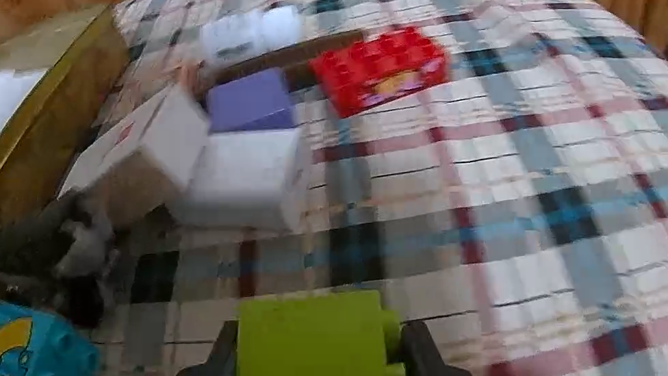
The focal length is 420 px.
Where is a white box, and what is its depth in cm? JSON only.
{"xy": [250, 179], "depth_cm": 15.1}
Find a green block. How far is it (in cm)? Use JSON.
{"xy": [307, 355], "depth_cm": 10.1}
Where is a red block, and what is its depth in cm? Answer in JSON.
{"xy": [402, 61], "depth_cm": 18.9}
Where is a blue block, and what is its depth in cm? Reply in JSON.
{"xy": [33, 371], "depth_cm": 10.9}
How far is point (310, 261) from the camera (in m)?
0.15
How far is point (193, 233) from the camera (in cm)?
17.1
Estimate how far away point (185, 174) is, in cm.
14.6
